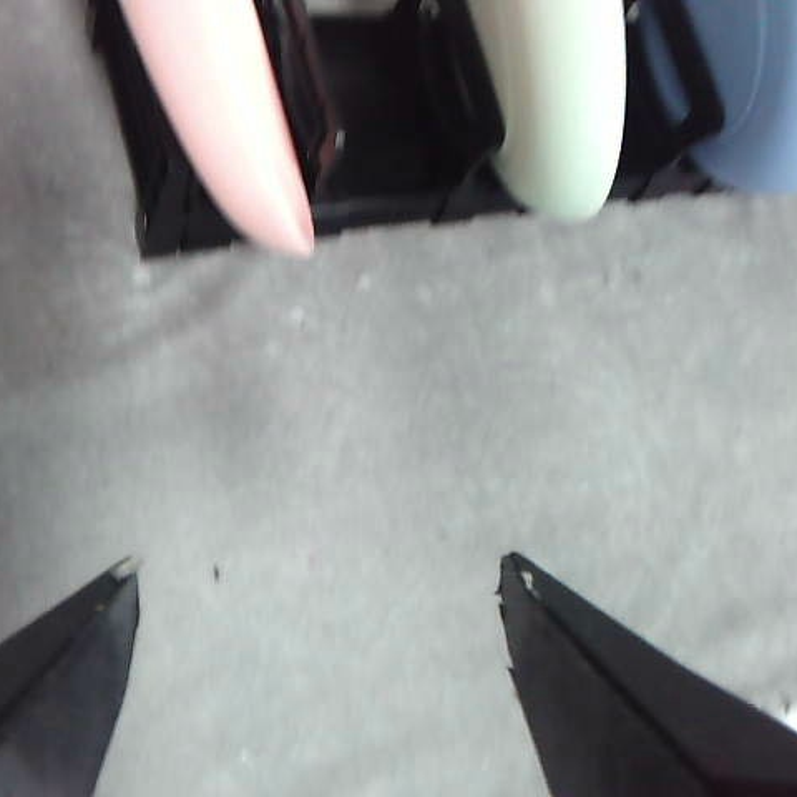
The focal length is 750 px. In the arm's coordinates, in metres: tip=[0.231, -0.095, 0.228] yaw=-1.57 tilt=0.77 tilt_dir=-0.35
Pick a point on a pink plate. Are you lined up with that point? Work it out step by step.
Pink plate: at (221, 118)
Where the gripper would land if lowered straight down: (164, 643)
Error right in the image ≈ -0.009 m, after correcting for the viewing angle (in raw pixels, the point is right of the landing spot)
Error up in the image ≈ 0.150 m
Image right, in the arm's axes = (cos(yaw), sin(yaw)) = (cos(-1.57), sin(-1.57)) = (0.001, -1.000)
Image up, in the arm's axes = (-sin(yaw), cos(yaw)) = (1.000, 0.001)
Move = error right × image right + error up × image up = -0.009 × (0.001, -1.000) + 0.150 × (1.000, 0.001) = (0.150, 0.009) m
New position = tip + move = (0.231, -0.095) + (0.150, 0.009) = (0.381, -0.086) m
Distance to move = √(0.150² + 0.009²) = 0.150 m
Lined up (within 0.02 m)? 0.150 ≥ 0.02, so no
